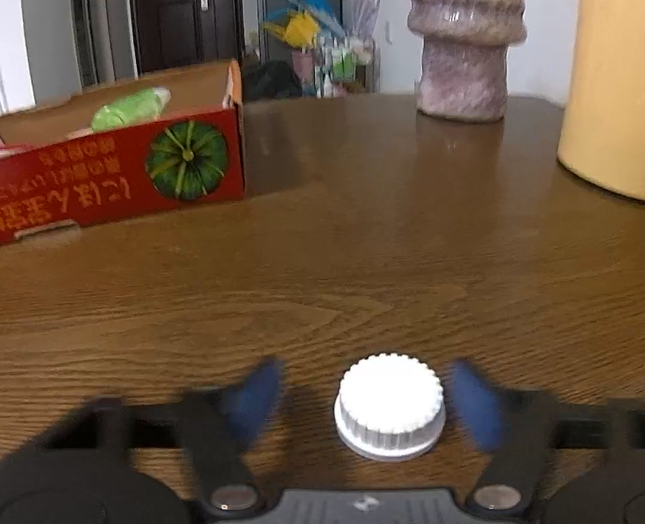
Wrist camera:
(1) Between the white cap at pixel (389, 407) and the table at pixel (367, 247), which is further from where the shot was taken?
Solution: the table
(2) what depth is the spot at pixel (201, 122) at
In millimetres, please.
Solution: 283 mm
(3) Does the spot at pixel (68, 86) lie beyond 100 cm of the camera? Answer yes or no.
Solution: yes
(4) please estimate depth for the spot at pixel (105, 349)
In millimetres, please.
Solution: 202 mm
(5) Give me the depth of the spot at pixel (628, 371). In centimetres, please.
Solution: 16.6 cm
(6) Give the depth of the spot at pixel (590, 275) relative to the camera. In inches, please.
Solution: 9.0 in
